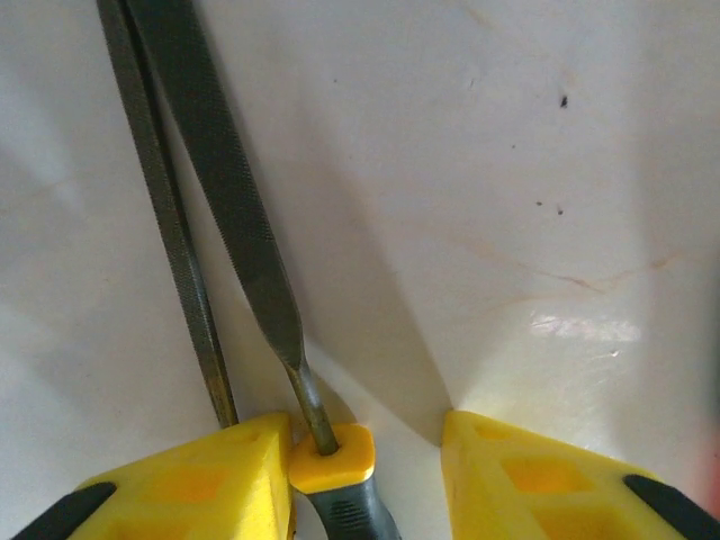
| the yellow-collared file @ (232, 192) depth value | 65 mm |
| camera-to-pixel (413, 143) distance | 64 mm |
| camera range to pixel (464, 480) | 73 mm |
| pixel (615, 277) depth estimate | 74 mm |
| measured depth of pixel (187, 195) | 67 mm |
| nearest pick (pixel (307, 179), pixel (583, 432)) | pixel (307, 179) |
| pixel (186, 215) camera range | 68 mm |
